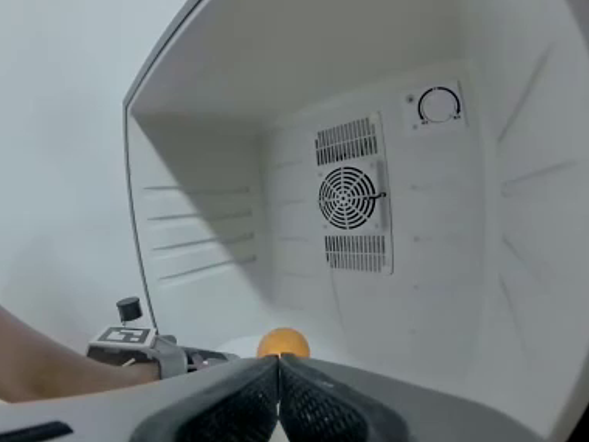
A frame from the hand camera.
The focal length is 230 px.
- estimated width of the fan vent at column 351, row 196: 0.078m
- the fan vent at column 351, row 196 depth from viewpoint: 0.282m
